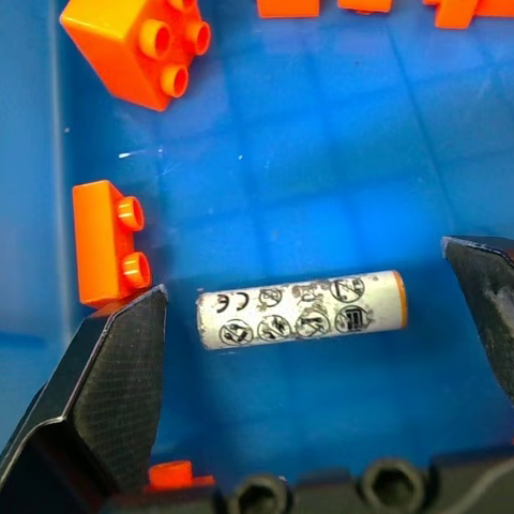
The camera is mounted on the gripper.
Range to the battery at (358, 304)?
0.094m.
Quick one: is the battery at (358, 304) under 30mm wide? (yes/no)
Yes.
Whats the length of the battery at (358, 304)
0.047m.
